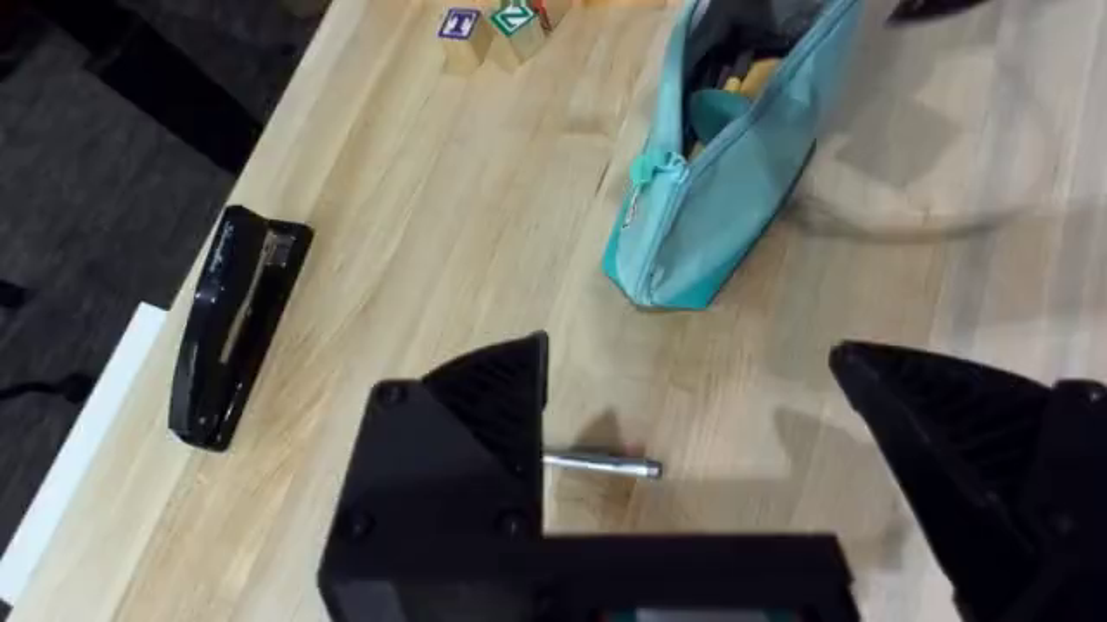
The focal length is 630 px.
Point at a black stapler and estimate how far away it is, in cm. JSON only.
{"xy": [260, 247], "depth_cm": 46.8}
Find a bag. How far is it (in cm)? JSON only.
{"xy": [701, 204], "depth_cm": 35.6}
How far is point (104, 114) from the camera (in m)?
2.024
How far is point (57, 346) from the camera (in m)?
1.752
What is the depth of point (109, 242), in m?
1.833
